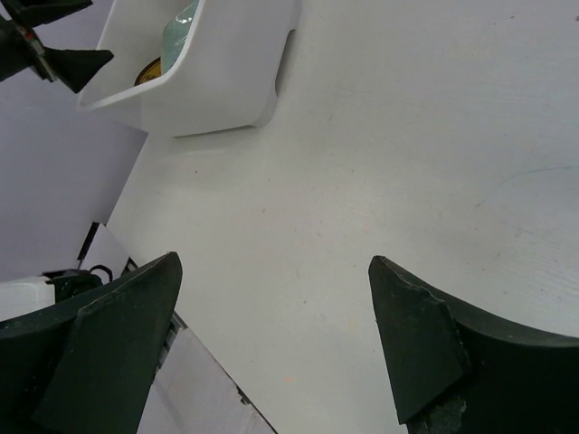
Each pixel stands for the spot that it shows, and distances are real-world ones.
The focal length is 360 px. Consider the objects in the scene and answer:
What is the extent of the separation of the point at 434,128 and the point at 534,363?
34.6cm

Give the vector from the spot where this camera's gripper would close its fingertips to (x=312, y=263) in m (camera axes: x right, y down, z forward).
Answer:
(0.033, 0.031, 0.260)

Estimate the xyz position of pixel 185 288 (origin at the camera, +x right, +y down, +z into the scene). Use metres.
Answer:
(-0.163, 0.103, 0.551)

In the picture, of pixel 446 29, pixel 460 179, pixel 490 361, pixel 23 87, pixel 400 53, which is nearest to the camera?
pixel 490 361

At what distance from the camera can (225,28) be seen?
42.5 cm

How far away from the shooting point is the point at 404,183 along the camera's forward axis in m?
0.363

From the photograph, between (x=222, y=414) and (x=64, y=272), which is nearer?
(x=222, y=414)

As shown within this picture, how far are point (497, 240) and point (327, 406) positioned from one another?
0.223 metres

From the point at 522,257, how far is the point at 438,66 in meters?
0.218

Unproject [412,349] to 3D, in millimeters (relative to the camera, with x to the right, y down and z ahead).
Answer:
(35, 36, 100)

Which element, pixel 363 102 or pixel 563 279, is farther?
pixel 363 102

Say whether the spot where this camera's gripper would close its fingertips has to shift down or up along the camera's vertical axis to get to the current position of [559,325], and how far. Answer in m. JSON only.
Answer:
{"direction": "down", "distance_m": 0.058}

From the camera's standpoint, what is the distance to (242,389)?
1.388 feet

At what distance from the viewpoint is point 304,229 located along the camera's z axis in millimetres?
432

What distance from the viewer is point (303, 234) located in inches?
16.91

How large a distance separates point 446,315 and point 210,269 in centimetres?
46.8

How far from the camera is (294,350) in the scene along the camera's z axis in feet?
1.288

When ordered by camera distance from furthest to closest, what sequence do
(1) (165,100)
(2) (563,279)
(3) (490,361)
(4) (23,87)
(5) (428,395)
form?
(4) (23,87) → (1) (165,100) → (2) (563,279) → (5) (428,395) → (3) (490,361)

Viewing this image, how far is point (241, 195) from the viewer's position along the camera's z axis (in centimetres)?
52.6

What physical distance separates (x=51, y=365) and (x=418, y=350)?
0.087 m

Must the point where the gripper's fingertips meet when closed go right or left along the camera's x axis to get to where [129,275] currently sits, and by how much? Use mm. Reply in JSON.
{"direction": "left", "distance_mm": 46}

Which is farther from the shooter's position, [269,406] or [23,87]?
[23,87]

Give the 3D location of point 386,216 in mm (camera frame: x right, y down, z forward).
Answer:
(100, -6, 366)

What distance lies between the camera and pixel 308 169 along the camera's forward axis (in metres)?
0.453

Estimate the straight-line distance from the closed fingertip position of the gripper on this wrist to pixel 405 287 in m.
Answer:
0.059

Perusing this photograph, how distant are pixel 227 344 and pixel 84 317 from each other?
1.330 feet

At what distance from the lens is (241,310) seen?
1.513ft
